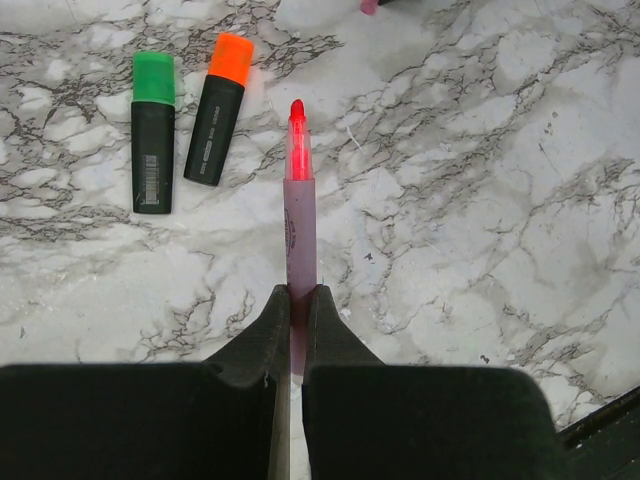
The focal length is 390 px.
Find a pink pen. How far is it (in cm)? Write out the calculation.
Pixel: (298, 184)
Endpoints: (285, 238), (315, 236)
Size in the image = sqrt((315 - 285)^2 + (238 - 236)^2) = 30 px
True size: about 1.0 cm
Distance = focal length * true size / size in the image = 390 * 1.0 / 30 = 13.0 cm
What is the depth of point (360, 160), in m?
0.31
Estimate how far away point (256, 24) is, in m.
0.29
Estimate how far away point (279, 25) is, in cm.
29.6
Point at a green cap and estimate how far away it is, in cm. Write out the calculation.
Pixel: (154, 75)
Endpoints: (154, 52), (154, 101)
Size in the image = 101 - 52 = 49 px
True size: about 3.3 cm
Distance = focal length * true size / size in the image = 390 * 3.3 / 49 = 26.3 cm
